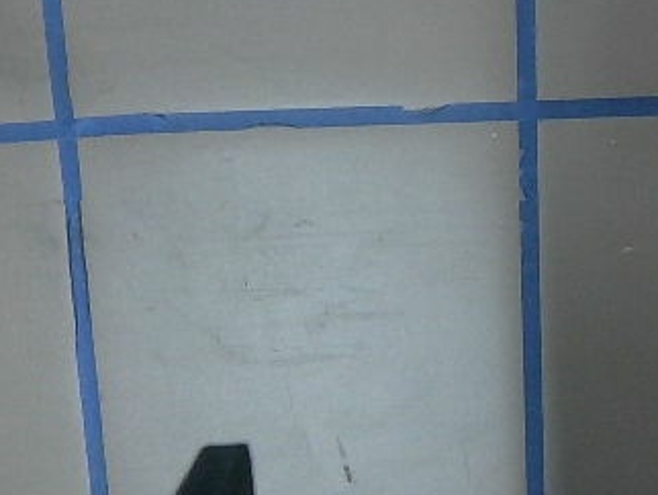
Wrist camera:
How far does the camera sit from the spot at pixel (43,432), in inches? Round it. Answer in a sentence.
The distance between the lens and the spot at pixel (43,432) is 22 inches.
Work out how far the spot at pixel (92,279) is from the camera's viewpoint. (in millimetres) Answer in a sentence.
The spot at pixel (92,279) lies at roughly 543 millimetres from the camera.
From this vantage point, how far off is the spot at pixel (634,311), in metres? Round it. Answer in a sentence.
From the viewpoint of this photo, the spot at pixel (634,311) is 0.50 metres away.
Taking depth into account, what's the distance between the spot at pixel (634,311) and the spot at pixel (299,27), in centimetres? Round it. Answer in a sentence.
The distance from the spot at pixel (634,311) to the spot at pixel (299,27) is 23 centimetres.
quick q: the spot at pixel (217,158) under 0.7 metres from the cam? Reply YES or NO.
YES
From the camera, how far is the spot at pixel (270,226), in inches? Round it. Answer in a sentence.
From the lens, the spot at pixel (270,226) is about 21 inches away.
